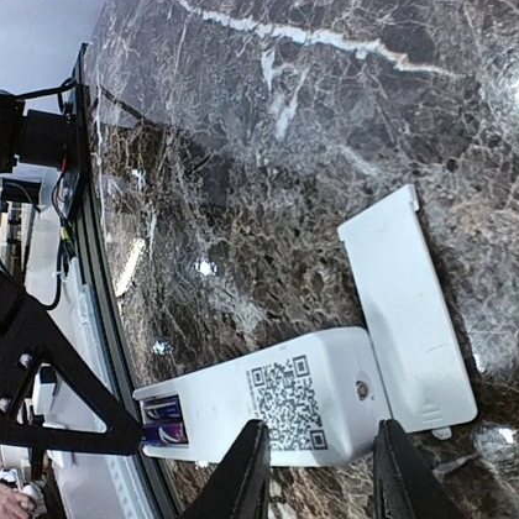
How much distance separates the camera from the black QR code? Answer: That's 0.109 m.
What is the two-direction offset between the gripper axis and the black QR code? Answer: Move 0.012 m left and 0.001 m up.
